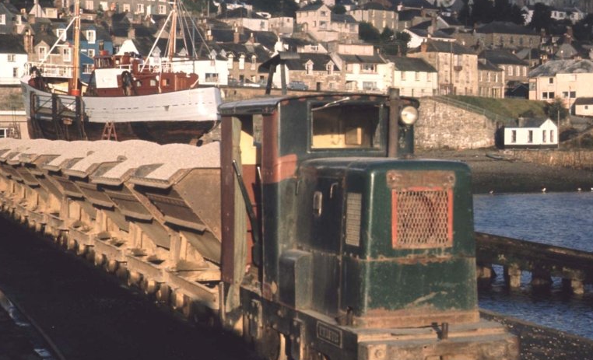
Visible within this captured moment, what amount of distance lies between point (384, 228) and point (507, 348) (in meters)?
1.73

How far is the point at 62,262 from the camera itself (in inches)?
877

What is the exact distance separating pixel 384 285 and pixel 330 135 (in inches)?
91.0

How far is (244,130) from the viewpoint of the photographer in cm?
1273

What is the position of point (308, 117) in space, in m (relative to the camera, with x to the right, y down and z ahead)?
(0.14, -0.72, 11.50)

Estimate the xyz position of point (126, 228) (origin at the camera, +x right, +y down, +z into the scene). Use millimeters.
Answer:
(-3411, 966, 20031)

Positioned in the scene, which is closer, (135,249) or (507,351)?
(507,351)

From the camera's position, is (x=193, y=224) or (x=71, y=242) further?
(x=71, y=242)

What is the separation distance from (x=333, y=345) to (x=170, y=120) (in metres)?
52.3

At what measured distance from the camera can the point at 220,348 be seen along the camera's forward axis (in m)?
13.5

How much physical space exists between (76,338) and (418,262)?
607 centimetres

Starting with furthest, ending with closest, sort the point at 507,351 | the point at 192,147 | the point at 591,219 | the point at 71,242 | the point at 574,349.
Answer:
the point at 591,219 → the point at 71,242 → the point at 192,147 → the point at 574,349 → the point at 507,351

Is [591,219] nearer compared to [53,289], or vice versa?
[53,289]

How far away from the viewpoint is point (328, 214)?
10.8 m

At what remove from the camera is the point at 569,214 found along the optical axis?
62.4 meters

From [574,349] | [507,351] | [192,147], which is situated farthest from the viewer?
[192,147]

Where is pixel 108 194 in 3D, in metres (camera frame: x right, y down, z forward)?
(-3.51, 0.27, 18.67)

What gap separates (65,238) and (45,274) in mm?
4391

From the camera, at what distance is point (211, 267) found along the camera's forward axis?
16134 millimetres

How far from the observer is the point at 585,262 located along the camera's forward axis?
25.9 meters

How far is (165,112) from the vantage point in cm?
6163

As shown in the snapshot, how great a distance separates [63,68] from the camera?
7947 cm

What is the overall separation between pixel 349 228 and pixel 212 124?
5159cm
